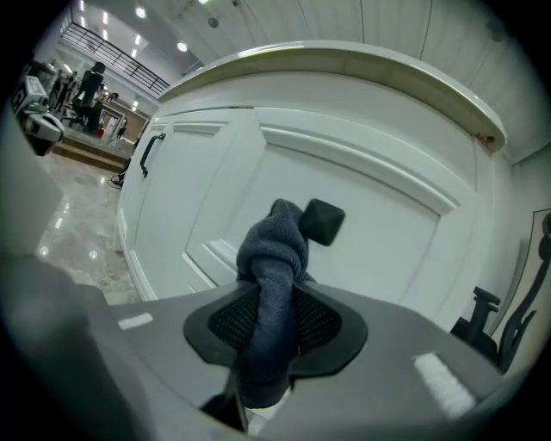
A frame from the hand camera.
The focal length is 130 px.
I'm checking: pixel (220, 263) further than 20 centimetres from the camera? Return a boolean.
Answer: False
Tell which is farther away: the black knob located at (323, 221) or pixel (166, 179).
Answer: Pixel (166, 179)
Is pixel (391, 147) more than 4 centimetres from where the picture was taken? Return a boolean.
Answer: True
